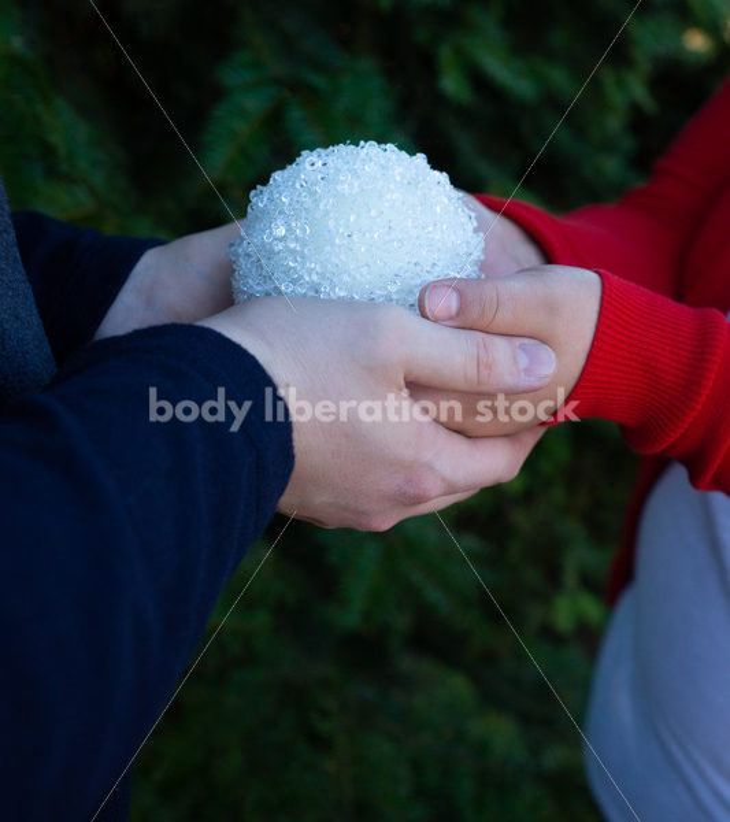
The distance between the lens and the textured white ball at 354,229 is 53.2 cm.
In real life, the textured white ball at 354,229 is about 11.8 cm long.
